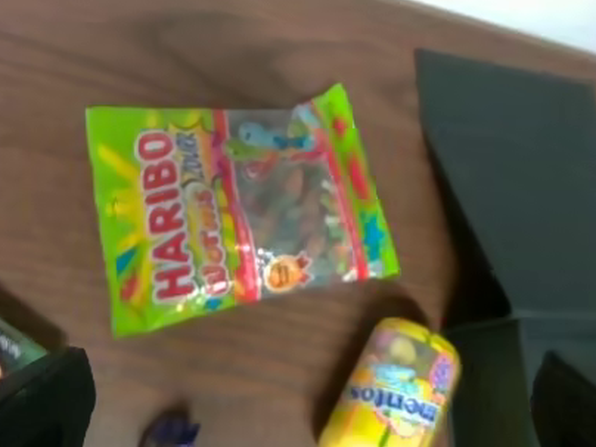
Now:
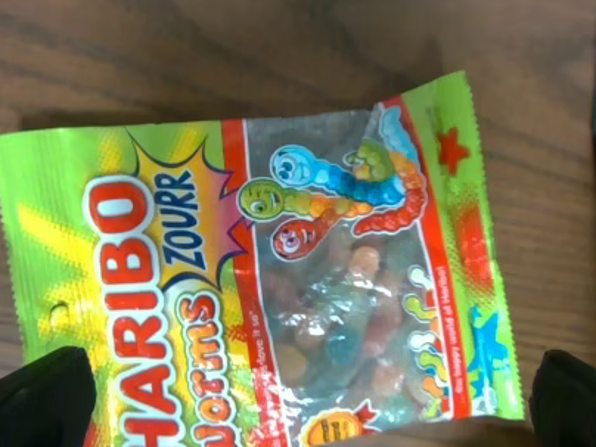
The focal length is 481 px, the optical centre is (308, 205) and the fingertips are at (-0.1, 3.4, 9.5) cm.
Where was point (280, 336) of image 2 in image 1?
[250, 214]
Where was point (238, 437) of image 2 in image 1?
[227, 274]
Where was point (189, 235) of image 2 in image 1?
[196, 162]
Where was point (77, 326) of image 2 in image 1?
[127, 215]
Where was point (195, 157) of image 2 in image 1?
[198, 124]
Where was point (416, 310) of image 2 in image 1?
[328, 203]
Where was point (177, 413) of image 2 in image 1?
[190, 260]
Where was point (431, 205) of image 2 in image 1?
[331, 149]
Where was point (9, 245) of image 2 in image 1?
[92, 166]
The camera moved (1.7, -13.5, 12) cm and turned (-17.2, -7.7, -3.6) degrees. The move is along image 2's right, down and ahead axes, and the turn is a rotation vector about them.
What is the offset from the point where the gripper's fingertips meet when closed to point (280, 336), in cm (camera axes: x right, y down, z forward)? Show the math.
In image 1: (250, 214)
Lens distortion: small
Corrected for the turn = (250, 214) rotated by (17.2, 7.7, 3.6) degrees = (319, 64)
Parallax in y = 64 - 336 = -272 px
Pixels from centre = 64 - 205 = -141 px
Depth = (focal length * move down - pixels from centre * move ahead) / parallax = (481 * (-13.5) - (-141) * 12) / (-272) = (-6493.5 - (-1692)) / (-272) = -4801.5 / (-272) = 17.7 cm
Right of the camera = (x - centre x) * depth / focal length = (280 - 308) * 17.7 / 481 = -1.0 cm
Down from the camera = (y - centre y) * depth / focal length = (336 - 205) * 17.7 / 481 = 4.8 cm
From the fingertips = (right, down, depth) - fingertips = (-1.0, 4.8, 17.7) - (-0.1, 3.4, 9.5) = (-0.9, 1.4, 8.2) cm
Between the fingers? no
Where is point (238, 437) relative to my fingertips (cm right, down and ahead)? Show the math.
In image 1: (227, 274)
Lens distortion: small
Corrected for the turn = (227, 274) rotated by (17.2, 7.7, 3.6) degrees = (293, 125)
Parallax in y = 125 - 437 = -312 px
Pixels from centre = 125 - 205 = -80 px
Depth = (focal length * move down - pixels from centre * move ahead) / parallax = (481 * (-13.5) - (-80) * 12) / (-312) = (-6493.5 - (-960)) / (-312) = -5533.5 / (-312) = 17.7 cm
Right of the camera = (x - centre x) * depth / focal length = (238 - 308) * 17.7 / 481 = -2.6 cm
Down from the camera = (y - centre y) * depth / focal length = (437 - 205) * 17.7 / 481 = 8.5 cm
From the fingertips = (right, down, depth) - fingertips = (-2.6, 8.5, 17.7) - (-0.1, 3.4, 9.5) = (-2.5, 5.1, 8.2) cm
Between the fingers? no
